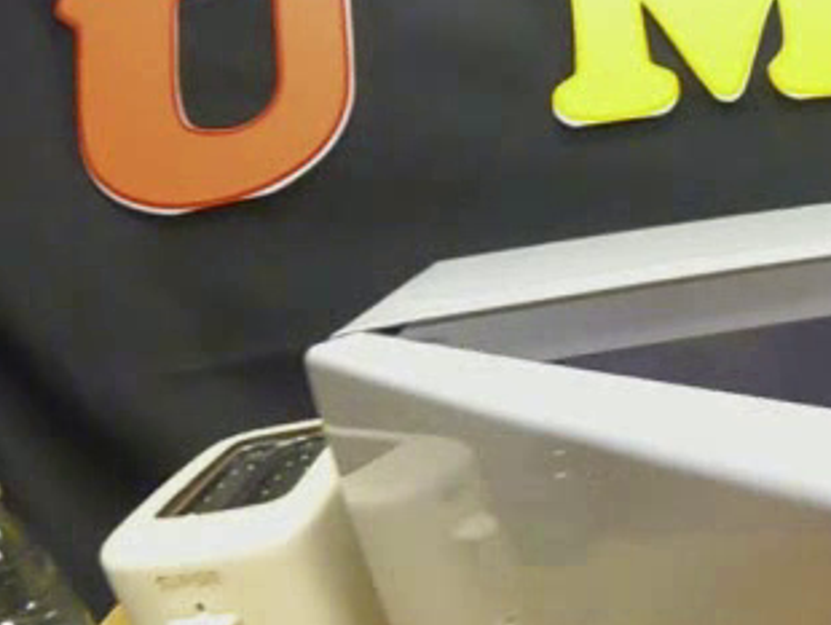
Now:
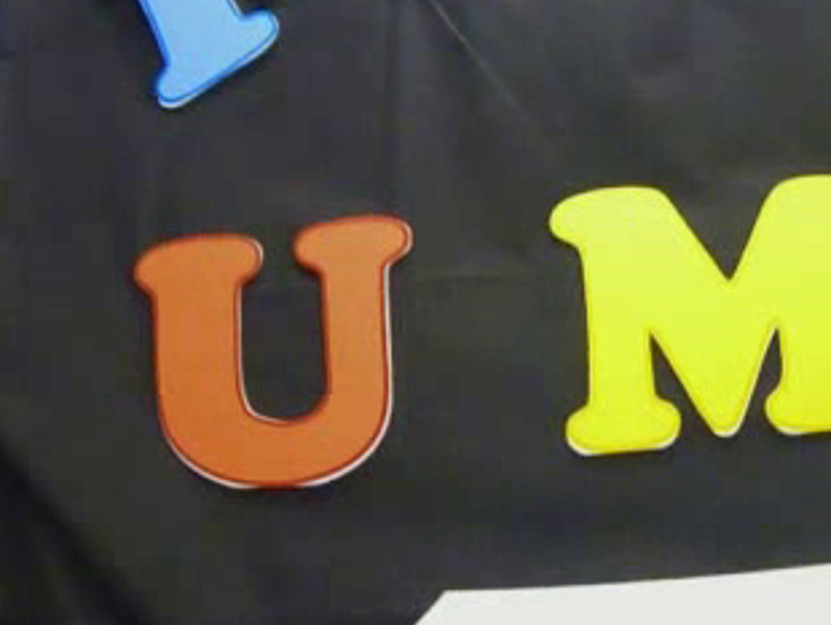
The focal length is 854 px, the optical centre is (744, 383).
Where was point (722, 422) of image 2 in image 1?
[724, 86]
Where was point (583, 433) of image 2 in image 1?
[571, 103]
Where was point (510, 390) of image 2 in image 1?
[487, 66]
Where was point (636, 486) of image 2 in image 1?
[630, 160]
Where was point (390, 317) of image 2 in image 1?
[351, 5]
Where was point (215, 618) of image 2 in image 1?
[145, 372]
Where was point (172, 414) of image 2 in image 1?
[97, 146]
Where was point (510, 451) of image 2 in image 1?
[488, 131]
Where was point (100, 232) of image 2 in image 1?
out of view
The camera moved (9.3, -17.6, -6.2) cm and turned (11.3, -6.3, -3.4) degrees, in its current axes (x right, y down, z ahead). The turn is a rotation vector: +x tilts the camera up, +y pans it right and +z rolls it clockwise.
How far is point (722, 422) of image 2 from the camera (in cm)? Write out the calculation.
Match in image 1: (724, 86)
Lens distortion: too large to triangulate
Depth ~ 82.7 cm
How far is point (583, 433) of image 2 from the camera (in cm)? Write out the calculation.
Match in image 1: (571, 103)
Lens distortion: too large to triangulate
Depth ~ 80.3 cm
